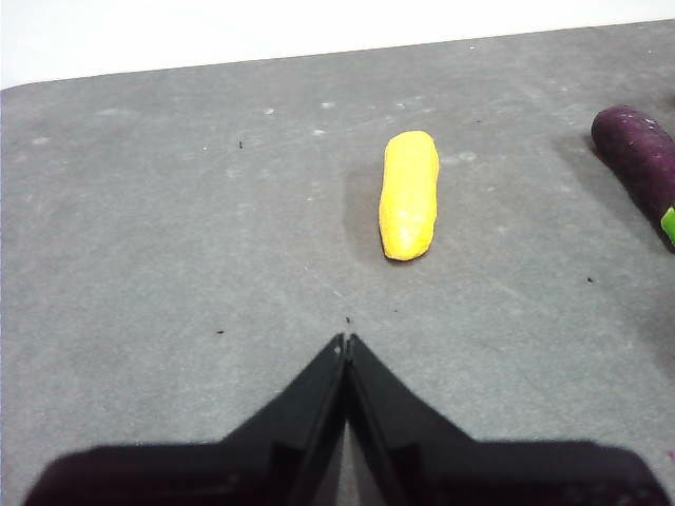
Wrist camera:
Horizontally, the dark purple vegetable is offset from the gripper to the right.
Pointing the TCP at the dark purple vegetable means moving it in the image up.
The forward distance from the fingertips along the tool axis to the dark purple vegetable is 23.5 cm.
